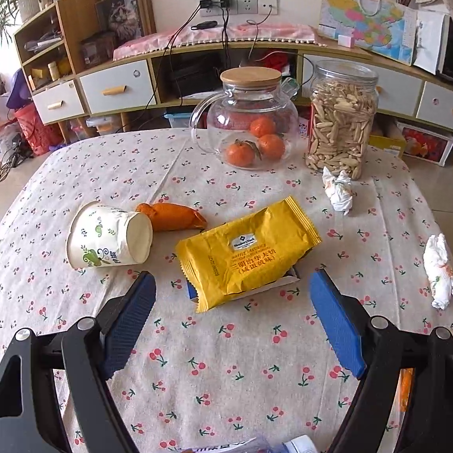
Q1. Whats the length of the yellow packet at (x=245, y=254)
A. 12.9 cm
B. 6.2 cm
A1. A.

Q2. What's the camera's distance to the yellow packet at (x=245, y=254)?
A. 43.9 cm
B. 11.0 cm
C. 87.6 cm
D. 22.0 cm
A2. D.

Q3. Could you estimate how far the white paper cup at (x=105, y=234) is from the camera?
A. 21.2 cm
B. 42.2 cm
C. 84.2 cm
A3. A.

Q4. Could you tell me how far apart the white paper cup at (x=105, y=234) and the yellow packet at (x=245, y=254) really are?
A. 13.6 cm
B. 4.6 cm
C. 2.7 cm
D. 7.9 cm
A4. A.

